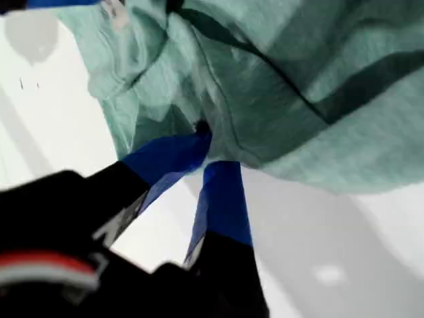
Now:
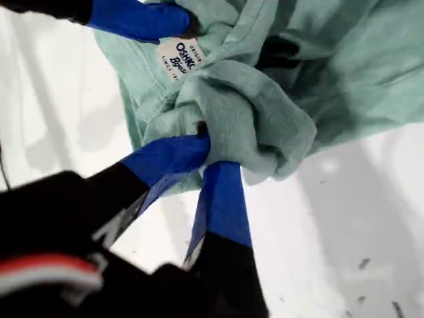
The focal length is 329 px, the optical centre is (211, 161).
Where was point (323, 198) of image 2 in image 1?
out of view
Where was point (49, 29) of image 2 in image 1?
out of view
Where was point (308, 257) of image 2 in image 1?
out of view
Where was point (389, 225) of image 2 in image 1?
out of view
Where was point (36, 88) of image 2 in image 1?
out of view
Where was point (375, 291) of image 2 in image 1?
out of view
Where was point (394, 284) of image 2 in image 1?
out of view
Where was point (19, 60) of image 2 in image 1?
out of view
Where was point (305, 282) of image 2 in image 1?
out of view
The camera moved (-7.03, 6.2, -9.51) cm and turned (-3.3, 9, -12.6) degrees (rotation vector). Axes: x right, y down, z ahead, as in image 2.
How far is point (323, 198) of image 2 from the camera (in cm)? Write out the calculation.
Same point in image 1: out of view, so can't triangulate
Estimated depth ≈ 25.9 cm
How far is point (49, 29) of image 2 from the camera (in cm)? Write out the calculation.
Same point in image 1: out of view, so can't triangulate
Estimated depth ≈ 35.9 cm
